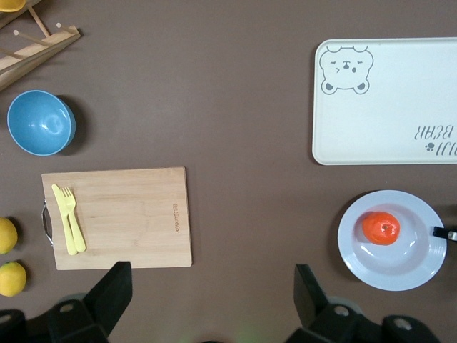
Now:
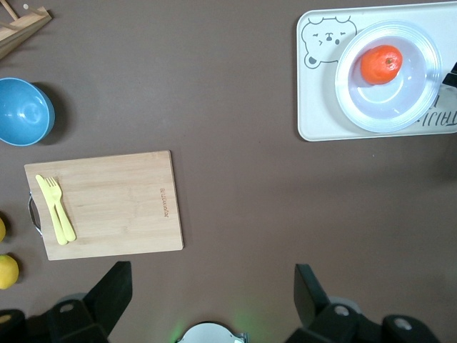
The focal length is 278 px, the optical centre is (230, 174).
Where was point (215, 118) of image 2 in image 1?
[231, 137]
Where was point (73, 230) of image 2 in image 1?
[83, 241]
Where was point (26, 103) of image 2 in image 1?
[49, 115]
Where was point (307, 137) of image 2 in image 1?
[320, 160]
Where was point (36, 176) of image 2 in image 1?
[52, 185]
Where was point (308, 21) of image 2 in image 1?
[327, 49]
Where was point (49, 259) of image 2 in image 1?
[58, 268]
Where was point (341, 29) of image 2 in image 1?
[358, 58]
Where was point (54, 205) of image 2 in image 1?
[67, 215]
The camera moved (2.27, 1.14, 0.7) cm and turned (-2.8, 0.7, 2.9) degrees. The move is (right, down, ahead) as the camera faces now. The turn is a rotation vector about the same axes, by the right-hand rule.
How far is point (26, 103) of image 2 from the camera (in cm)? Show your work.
Match in image 1: (49, 115)
Lens distortion: small
With the camera's turn undone = (49, 115) rotated by (2.8, -0.7, -2.9) degrees = (39, 110)
Parallax in x = 39 - 26 = 13 px
Pixels from centre = 39 - 230 = -191 px
Depth = (focal length * move right - pixels from centre * move ahead) / parallax = (278 * 2.27 - (-191) * 0.7) / 13 = (631.06 - (-133.7)) / 13 = 764.76 / 13 = 58.8 cm
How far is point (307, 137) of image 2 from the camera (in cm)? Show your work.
Match in image 1: (320, 160)
Lens distortion: small
With the camera's turn undone = (320, 160) rotated by (2.8, -0.7, -2.9) degrees = (315, 142)
Parallax in x = 315 - 307 = 8 px, too small to triangulate
Depth by eye ≈ 61.4 cm
